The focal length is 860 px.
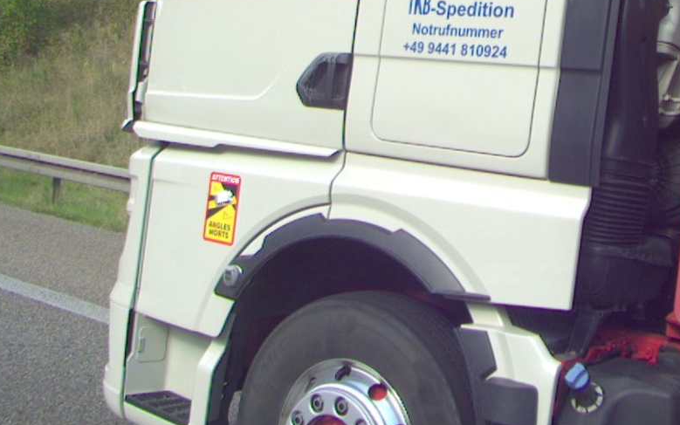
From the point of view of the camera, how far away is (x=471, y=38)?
2.64 meters

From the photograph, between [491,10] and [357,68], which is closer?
[491,10]

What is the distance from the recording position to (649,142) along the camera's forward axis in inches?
98.5

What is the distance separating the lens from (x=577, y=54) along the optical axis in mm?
2406

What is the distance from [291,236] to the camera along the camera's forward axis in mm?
3067

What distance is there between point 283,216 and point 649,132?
4.28 feet

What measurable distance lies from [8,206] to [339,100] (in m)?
11.0

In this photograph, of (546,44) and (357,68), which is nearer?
(546,44)

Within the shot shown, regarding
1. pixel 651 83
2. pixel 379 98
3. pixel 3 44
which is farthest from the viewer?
pixel 3 44

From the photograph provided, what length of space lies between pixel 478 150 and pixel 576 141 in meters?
0.33

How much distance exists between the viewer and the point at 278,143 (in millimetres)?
3151

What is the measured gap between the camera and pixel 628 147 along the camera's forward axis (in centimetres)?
232

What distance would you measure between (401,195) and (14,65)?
993 inches

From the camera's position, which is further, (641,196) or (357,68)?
(357,68)

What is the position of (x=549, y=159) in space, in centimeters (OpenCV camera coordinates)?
(62, -15, 247)

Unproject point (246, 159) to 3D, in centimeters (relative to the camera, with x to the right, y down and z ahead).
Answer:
(-34, -20, 329)

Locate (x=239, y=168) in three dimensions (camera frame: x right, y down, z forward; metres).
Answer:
(-0.36, -0.16, 3.27)

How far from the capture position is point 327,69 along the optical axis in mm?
3012

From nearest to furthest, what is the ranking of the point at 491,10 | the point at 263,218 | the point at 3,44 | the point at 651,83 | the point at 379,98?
the point at 651,83 → the point at 491,10 → the point at 379,98 → the point at 263,218 → the point at 3,44

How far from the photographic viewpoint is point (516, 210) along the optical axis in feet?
8.24

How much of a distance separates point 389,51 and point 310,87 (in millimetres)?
362

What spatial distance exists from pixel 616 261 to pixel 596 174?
0.25m

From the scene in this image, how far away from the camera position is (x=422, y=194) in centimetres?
275
